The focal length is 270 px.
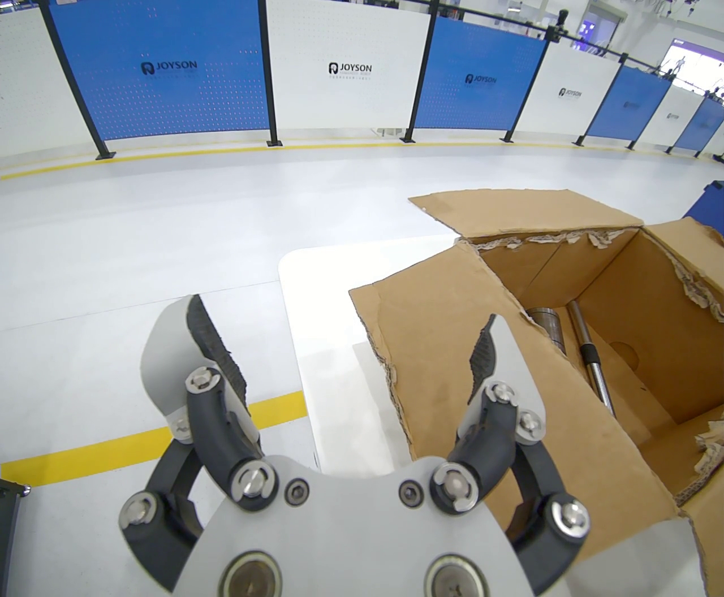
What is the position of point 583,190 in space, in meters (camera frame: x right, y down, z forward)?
(2.365, -1.156, 2.617)

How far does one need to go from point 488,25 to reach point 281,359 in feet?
11.779

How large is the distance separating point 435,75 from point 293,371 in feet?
10.260

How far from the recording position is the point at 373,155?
2.544 meters

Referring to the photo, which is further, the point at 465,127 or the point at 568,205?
the point at 465,127

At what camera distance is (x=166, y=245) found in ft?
4.703

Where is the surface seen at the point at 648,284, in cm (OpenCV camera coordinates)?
(39.7, -2.6, 33.3)

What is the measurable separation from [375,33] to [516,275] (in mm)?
2913

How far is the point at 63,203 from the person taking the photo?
5.251ft

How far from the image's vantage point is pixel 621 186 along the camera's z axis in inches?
115.20

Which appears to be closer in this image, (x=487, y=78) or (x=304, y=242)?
(x=304, y=242)

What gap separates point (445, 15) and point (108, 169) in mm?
3139

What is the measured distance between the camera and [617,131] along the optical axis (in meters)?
3.975

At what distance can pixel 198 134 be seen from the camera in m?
2.260

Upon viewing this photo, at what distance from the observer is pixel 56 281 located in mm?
1203

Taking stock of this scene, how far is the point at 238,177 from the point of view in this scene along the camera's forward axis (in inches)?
79.08

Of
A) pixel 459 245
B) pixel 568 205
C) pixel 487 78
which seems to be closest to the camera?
pixel 459 245

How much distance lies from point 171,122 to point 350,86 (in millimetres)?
1579

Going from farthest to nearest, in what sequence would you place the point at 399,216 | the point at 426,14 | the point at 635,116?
the point at 635,116 → the point at 426,14 → the point at 399,216

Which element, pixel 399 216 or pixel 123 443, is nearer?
pixel 123 443

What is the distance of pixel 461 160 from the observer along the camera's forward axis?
2.728 meters

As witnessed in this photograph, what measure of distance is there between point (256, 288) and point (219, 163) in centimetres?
147.0

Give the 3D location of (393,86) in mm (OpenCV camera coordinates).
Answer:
(407, -2098, 2520)
